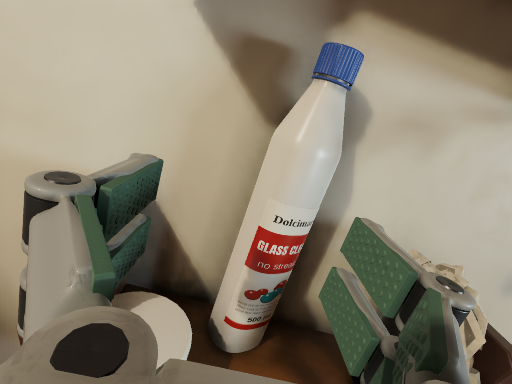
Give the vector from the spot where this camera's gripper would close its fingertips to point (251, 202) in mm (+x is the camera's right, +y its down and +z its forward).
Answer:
(0, -14, 112)

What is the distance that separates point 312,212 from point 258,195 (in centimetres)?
4.9

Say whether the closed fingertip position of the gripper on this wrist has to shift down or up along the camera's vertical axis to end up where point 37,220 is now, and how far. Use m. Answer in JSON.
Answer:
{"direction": "up", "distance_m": 0.017}

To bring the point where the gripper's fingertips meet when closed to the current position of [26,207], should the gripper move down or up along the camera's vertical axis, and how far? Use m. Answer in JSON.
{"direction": "up", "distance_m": 0.020}

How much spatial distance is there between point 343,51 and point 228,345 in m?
0.279

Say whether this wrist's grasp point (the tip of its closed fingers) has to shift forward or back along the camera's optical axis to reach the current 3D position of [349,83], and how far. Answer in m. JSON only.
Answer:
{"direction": "forward", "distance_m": 0.076}

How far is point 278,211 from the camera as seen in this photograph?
0.217 meters

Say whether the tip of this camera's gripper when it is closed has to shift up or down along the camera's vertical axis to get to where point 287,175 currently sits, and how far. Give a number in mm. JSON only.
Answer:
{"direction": "up", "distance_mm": 37}

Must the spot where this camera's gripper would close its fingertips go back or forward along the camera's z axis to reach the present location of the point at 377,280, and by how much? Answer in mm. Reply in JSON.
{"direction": "back", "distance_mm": 24}

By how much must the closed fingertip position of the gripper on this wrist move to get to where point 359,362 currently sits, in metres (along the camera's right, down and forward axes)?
(0.043, 0.042, -0.025)

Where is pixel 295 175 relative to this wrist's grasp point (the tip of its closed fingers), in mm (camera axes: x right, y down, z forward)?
(34, -36, 80)

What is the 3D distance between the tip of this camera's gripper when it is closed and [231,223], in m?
0.166

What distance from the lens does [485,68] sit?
0.244 metres

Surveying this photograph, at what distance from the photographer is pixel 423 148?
267 millimetres

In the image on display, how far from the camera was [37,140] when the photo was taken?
0.847 ft

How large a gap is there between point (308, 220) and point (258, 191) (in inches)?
1.99

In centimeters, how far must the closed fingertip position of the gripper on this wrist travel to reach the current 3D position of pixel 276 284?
13.9

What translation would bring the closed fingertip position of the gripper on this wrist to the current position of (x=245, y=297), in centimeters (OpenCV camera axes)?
(-0.6, 7.4, 11.8)

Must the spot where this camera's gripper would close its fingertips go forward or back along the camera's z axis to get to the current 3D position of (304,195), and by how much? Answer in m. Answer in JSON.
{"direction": "forward", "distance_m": 0.088}

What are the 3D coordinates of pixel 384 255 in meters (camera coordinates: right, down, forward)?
(0.050, 0.025, 0.103)
